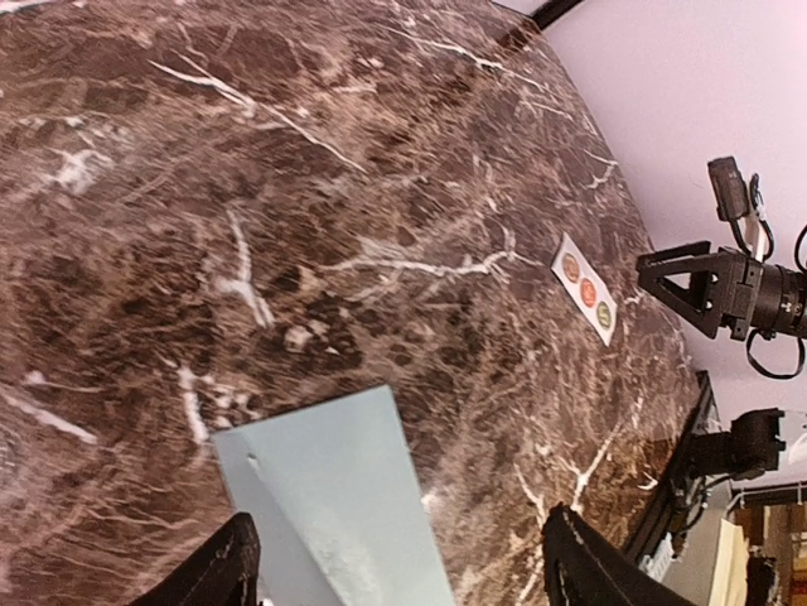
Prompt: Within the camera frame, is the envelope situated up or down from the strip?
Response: Down

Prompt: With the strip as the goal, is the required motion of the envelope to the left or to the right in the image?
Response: Right

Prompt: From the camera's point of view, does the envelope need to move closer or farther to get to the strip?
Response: Farther

